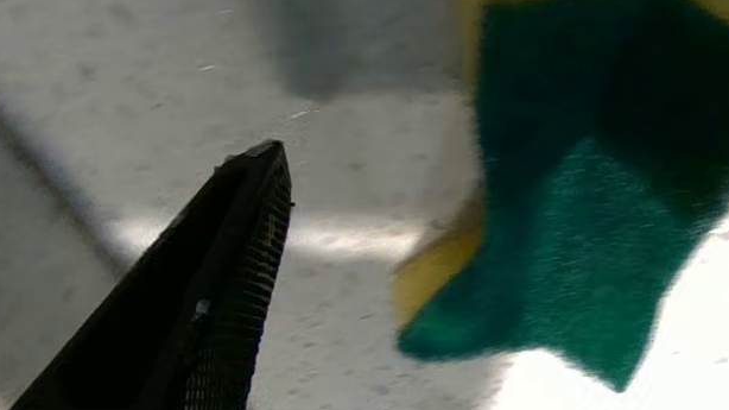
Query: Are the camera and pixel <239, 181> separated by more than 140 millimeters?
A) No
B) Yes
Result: A
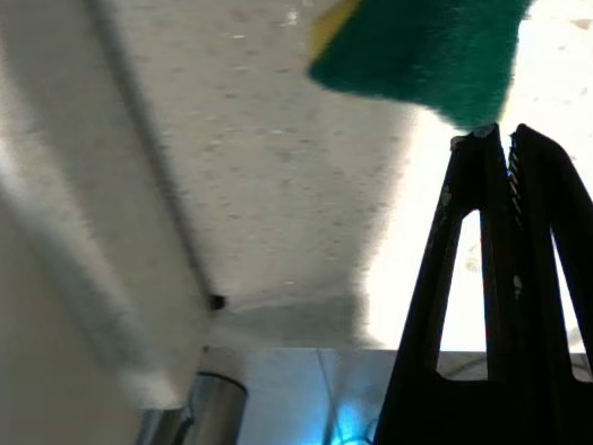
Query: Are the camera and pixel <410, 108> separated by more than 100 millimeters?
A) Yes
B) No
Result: A
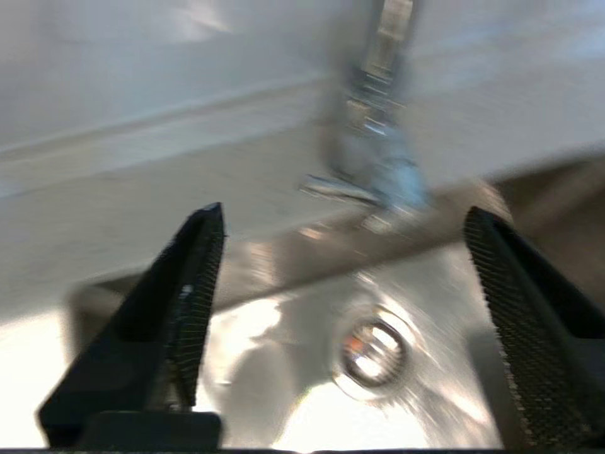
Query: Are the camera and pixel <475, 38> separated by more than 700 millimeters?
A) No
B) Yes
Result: A
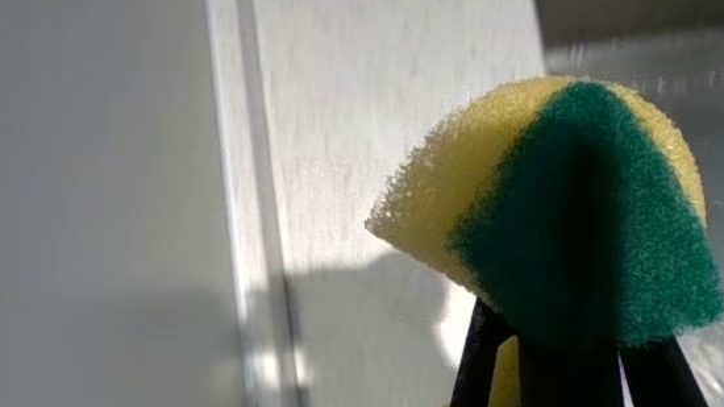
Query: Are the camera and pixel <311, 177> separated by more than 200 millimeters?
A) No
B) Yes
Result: B
